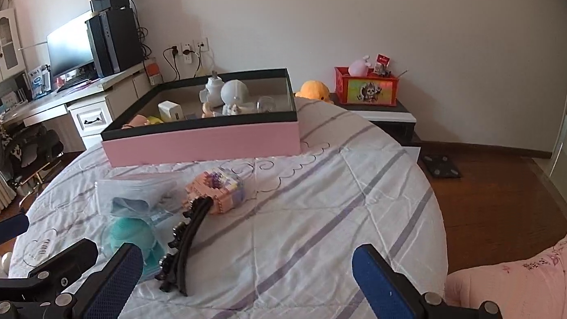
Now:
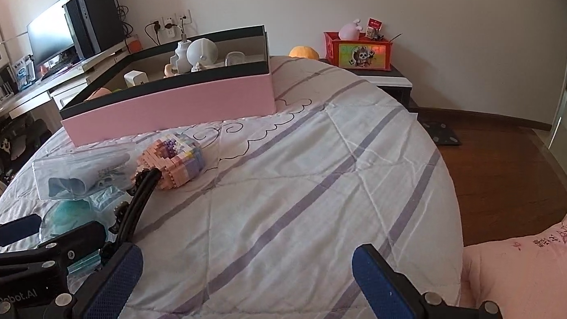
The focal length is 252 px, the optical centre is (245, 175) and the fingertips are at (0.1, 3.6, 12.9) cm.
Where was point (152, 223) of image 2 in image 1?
[204, 240]
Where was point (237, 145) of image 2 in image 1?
[271, 181]
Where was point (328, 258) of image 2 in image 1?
[345, 269]
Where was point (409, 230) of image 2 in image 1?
[404, 250]
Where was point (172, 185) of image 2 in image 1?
[219, 211]
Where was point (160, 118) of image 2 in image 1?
[198, 151]
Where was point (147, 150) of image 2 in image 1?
[196, 180]
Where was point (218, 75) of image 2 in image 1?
[254, 120]
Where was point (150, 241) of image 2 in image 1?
[205, 255]
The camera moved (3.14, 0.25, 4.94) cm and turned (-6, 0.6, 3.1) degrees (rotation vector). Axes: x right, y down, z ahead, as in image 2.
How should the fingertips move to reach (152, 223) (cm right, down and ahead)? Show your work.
In image 1: (204, 240)
Lens distortion: too large to triangulate
Depth ≈ 17.2 cm
Right of the camera ≈ -6.8 cm
Down from the camera ≈ 3.5 cm
From the fingertips = (right, down, depth) − fingertips = (-6.8, 3.5, 17.2) − (0.1, 3.6, 12.9) = (-6.9, -0.1, 4.3) cm
Between the fingers? no
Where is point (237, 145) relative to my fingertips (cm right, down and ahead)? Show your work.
In image 1: (271, 181)
Lens distortion: small
Corrected for the turn = (271, 181) rotated by (6, -0.6, -3.1) degrees = (268, 153)
Shift in x = 268 − 237 = 31 px
Pixels from centre = 268 − 245 = 23 px
Depth = (focal length × move right − pixels from centre × move ahead) ÷ shift = (252 × 3.14 − 23 × 4.94) ÷ 31 = (791.28 − 113.62) ÷ 31 = 677.66 ÷ 31 = 21.9 cm
Right of the camera = (x − centre x) × depth ÷ focal length = (237 − 245) × 21.9 ÷ 252 = -0.7 cm
Down from the camera = (y − centre y) × depth ÷ focal length = (145 − 175) × 21.9 ÷ 252 = -2.6 cm
From the fingertips = (right, down, depth) − fingertips = (-0.7, -2.6, 21.9) − (0.1, 3.6, 12.9) = (-0.8, -6.2, 9.0) cm
Between the fingers? no
